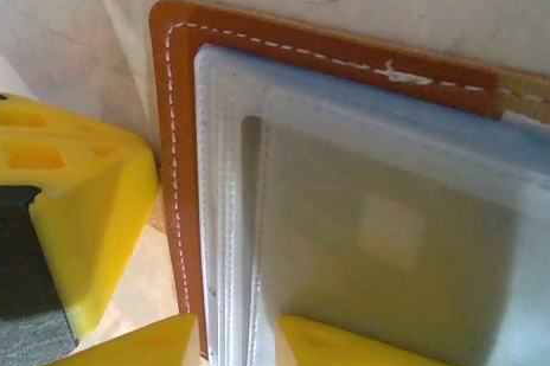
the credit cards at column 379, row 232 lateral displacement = right 0.020 meters
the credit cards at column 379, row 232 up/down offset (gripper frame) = up 0.034 meters
